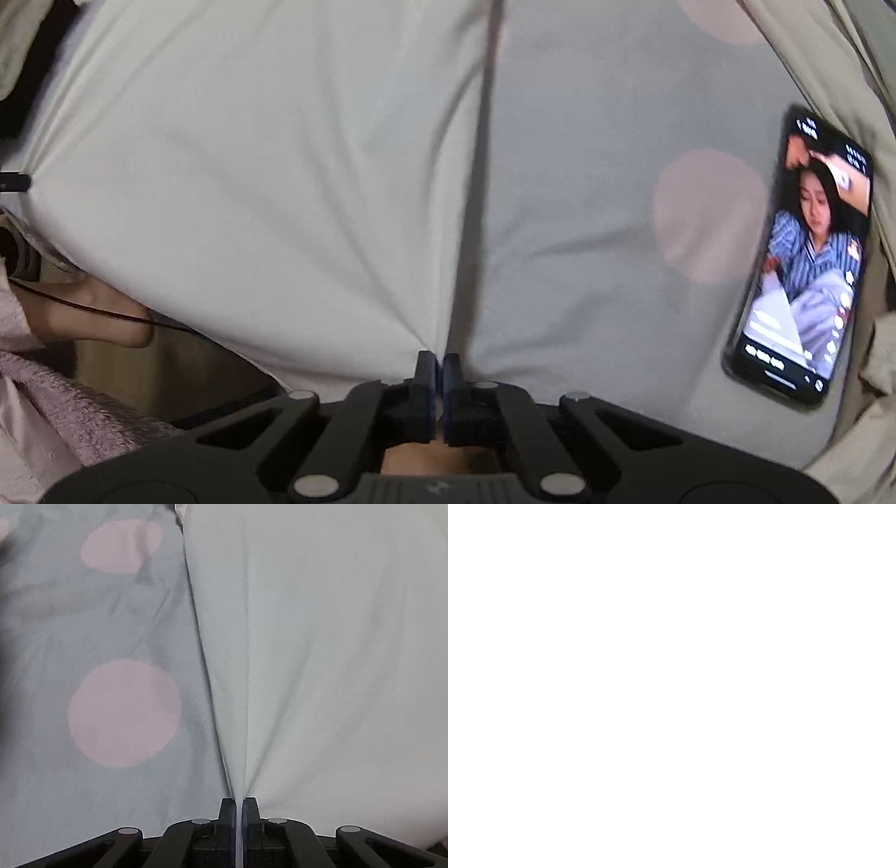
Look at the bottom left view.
Which one is closer to the lens, the spot at (316, 603) or the spot at (155, 692), in this image? Answer in a sentence.
Weighing the spot at (316, 603) against the spot at (155, 692) for camera distance, the nearer is the spot at (155, 692).

What depth does the camera see the white T-shirt at (365, 616) at in mm? No need to be exact. Answer in a sentence.
The camera sees the white T-shirt at (365, 616) at a depth of 236 millimeters.

Looking at this photo, what's the depth of the spot at (329, 718) in mm? No need to be exact. Answer in a sentence.
Relative to the camera, the spot at (329, 718) sits at a depth of 187 millimeters.

How far is the spot at (296, 764) from me, looking through this camera in mm? No need to be exact. Answer in a sentence.
From the lens, the spot at (296, 764) is about 172 millimeters away.

What's the camera's distance to the spot at (300, 522) in mm? No need to be exact. Answer in a sentence.
Along the camera's viewing axis, the spot at (300, 522) is 283 millimeters out.

Which of these two is further from the camera: the spot at (103, 846), the spot at (51, 644)? Answer in a sentence.
Of the spot at (103, 846) and the spot at (51, 644), the one sitting further away is the spot at (51, 644).

what is distance between the white T-shirt at (365, 616) and the spot at (329, 718)
Report lengths in mm. No need to be exact. Answer in a sentence.
The estimated distance from the spot at (329, 718) to the white T-shirt at (365, 616) is 100 millimeters.

